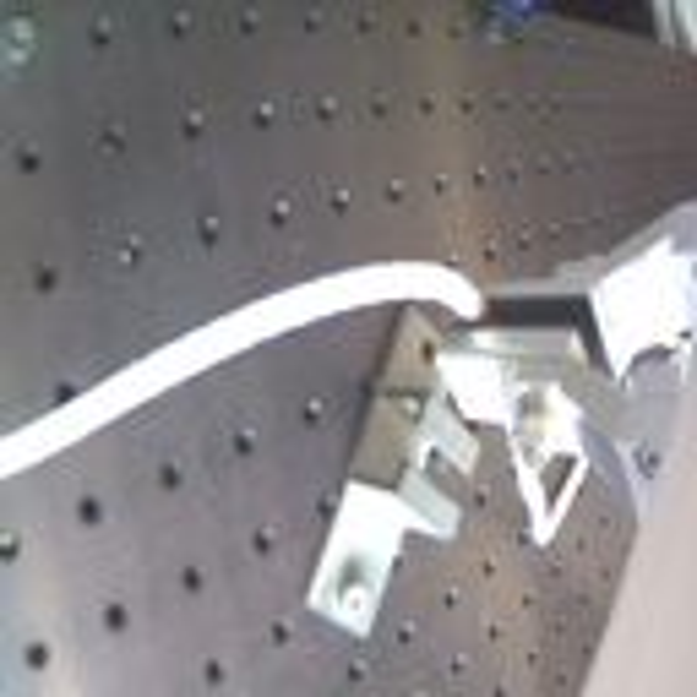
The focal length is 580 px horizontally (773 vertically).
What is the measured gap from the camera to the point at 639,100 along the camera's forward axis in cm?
34.3

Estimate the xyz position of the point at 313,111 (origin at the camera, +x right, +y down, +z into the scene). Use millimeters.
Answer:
(-11, -62, 191)

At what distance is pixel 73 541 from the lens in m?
0.14

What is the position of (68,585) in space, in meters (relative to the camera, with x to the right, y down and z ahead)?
(-0.076, 0.048, 0.142)

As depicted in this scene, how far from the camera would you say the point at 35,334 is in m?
0.14

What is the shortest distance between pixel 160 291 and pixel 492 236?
147 mm

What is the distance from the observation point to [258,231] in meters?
0.18

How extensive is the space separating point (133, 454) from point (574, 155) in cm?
24.8

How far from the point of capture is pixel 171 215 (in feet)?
0.53

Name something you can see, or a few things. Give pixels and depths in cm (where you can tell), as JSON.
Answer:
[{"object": "cable", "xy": [247, 340]}, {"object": "fixture", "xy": [405, 487], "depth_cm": 17.6}]

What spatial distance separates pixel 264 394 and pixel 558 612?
0.623 ft

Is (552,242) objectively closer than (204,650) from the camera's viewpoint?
No

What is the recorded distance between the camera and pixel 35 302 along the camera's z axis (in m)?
0.14

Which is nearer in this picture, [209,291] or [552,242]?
[209,291]

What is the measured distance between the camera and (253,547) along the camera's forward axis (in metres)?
0.18

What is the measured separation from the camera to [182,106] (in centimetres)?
16.4

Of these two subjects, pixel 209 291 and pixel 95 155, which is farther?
pixel 209 291

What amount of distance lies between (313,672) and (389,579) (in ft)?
0.13
